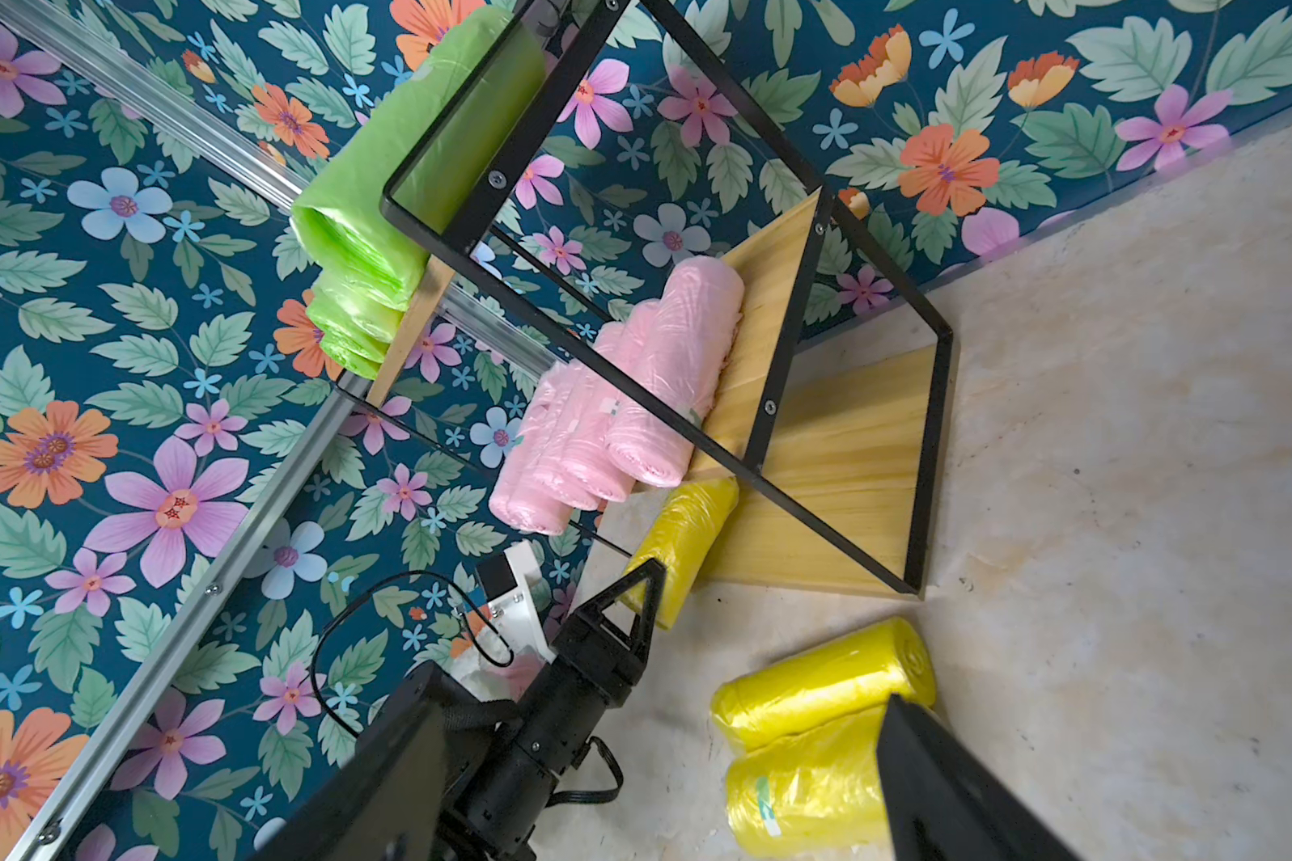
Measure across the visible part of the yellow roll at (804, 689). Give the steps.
Physical size ≈ 14.5 cm
Opposite edges: (712, 713), (929, 658)
Apparent size = √((929 − 712)² + (713 − 658)²) = 224 px
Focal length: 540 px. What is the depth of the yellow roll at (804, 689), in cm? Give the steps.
Depth = focal length × physical size ÷ apparent size = 540 × 14.5 ÷ 224 = 35.0 cm
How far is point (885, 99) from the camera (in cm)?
42.6
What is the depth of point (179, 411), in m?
0.62
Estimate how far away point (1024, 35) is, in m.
0.37
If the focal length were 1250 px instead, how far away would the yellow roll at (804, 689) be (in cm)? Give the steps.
Depth = focal length × physical size ÷ apparent size = 1250 × 14.5 ÷ 224 = 80.9 cm
